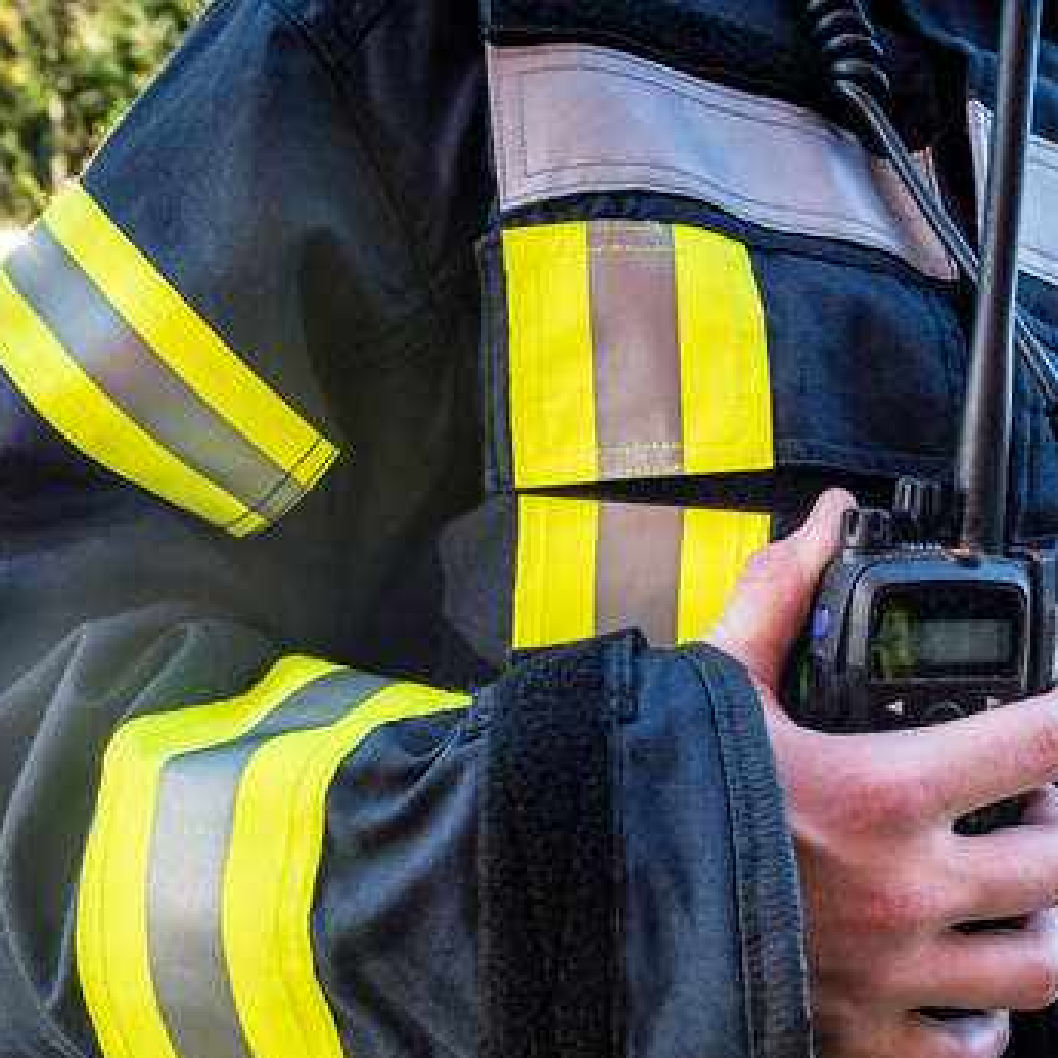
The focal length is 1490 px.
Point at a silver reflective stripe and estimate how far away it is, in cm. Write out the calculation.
Position in the image: (691, 148)
Opposite edges: (495, 93), (936, 240)
Size in the image = √((936 - 495)² + (240 - 93)²) = 465 px
True size ≈ 14.0 cm
Depth = focal length × true size / size in the image = 1490 × 14.0 / 465 = 44.9 cm
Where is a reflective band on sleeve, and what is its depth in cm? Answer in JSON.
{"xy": [225, 897], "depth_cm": 38.1}
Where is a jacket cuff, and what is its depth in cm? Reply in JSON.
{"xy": [765, 918], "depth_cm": 34.5}
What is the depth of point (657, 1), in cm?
45.3
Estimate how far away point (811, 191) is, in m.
0.469
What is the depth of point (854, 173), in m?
0.481
